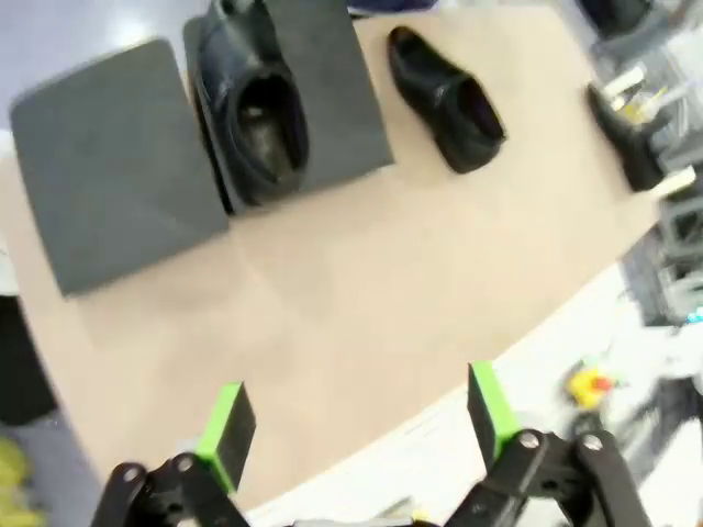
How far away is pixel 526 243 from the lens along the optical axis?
625mm

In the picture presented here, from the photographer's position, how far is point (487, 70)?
64.4cm

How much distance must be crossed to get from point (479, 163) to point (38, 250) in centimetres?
62.4

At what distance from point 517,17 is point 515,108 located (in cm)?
26.8

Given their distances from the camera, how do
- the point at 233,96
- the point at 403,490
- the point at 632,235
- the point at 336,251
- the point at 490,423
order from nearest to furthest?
the point at 490,423, the point at 233,96, the point at 336,251, the point at 403,490, the point at 632,235

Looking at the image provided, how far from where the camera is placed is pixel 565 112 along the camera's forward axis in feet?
2.295

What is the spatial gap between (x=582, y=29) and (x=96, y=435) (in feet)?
11.116

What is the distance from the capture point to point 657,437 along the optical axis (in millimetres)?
1982

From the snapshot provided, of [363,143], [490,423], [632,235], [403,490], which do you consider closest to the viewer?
[490,423]

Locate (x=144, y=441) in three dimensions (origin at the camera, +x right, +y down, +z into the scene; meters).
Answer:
(-0.261, 0.211, 0.411)

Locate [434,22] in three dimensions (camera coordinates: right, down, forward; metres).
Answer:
(0.143, -0.455, 0.621)

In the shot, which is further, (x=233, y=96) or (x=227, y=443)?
(x=233, y=96)

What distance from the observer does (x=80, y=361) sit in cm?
39.9

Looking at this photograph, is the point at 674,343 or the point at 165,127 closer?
the point at 165,127

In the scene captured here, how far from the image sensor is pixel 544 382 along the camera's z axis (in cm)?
77.5

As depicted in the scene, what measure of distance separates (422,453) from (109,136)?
69.3 cm

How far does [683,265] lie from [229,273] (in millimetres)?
2888

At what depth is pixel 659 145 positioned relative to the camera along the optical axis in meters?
0.641

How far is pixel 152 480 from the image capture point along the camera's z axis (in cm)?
9.0

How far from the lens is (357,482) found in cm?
62.6

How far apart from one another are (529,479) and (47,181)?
0.474 m

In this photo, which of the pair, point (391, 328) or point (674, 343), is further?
point (674, 343)

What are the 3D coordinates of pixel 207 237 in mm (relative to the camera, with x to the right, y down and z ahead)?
(-162, -36, 411)
